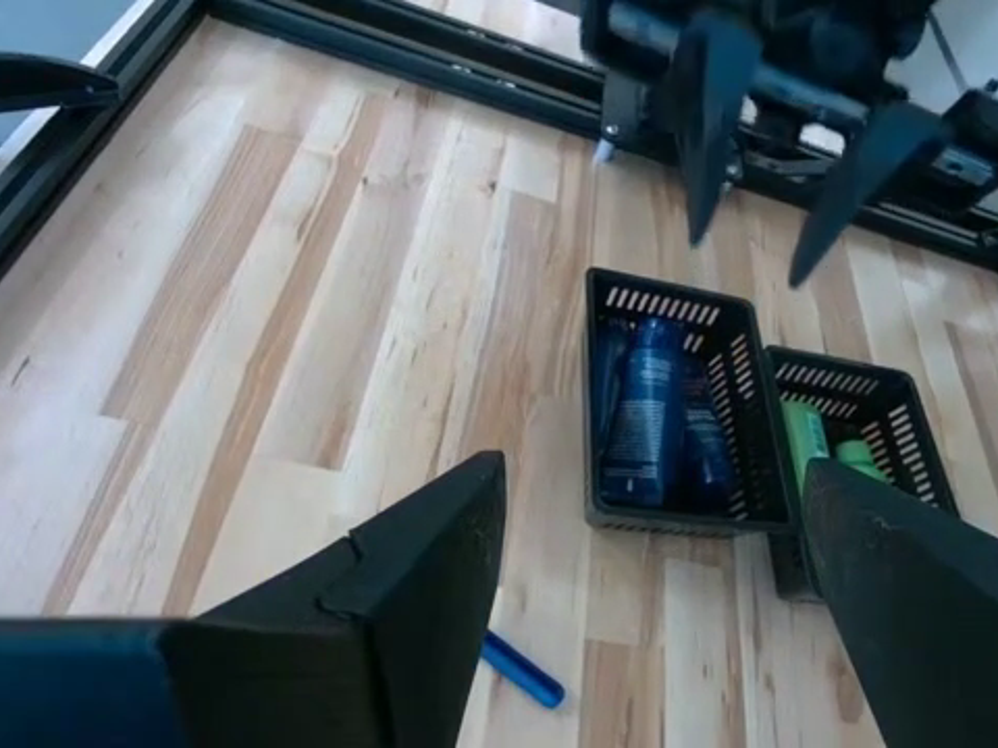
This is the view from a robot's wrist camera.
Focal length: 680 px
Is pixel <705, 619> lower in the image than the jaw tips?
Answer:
Yes
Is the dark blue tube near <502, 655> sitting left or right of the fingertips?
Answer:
Left
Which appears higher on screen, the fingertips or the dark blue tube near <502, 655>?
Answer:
The fingertips
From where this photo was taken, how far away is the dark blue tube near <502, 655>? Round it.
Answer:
31 cm
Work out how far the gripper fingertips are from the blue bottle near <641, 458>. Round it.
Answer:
25 cm
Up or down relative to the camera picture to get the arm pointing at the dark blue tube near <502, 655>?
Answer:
Down
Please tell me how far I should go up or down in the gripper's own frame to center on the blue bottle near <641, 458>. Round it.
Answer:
Down 11 cm
